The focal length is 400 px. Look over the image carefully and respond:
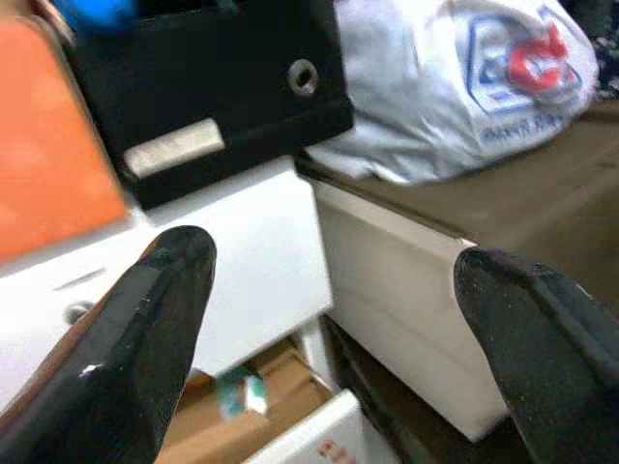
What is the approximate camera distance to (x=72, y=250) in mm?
300

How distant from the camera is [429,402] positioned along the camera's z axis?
439 millimetres

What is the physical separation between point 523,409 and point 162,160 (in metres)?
0.291

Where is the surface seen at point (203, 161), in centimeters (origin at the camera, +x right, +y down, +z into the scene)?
(-8.7, -5.9, 32.3)

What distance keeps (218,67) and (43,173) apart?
14.5cm

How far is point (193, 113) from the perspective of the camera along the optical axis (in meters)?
0.302

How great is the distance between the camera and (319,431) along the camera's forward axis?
0.461 metres

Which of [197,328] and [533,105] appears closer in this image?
[197,328]

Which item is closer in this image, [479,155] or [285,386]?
[479,155]

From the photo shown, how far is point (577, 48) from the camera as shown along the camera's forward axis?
403 millimetres

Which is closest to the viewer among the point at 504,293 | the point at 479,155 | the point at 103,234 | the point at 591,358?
the point at 591,358

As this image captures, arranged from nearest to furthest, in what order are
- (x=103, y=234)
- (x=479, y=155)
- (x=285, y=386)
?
(x=103, y=234) → (x=479, y=155) → (x=285, y=386)

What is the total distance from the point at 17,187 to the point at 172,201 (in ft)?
0.335

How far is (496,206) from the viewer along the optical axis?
333 mm

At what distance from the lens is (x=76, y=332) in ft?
0.198

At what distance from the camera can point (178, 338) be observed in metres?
0.075

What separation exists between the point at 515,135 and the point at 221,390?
44.0cm

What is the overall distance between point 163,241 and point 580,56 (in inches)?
19.31

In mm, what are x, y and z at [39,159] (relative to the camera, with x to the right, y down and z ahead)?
(-184, -50, 268)

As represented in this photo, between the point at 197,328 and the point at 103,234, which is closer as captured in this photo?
the point at 197,328

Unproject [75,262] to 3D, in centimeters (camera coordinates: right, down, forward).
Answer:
(-17.7, 2.2, 30.0)

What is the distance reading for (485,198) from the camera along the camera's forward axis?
347mm
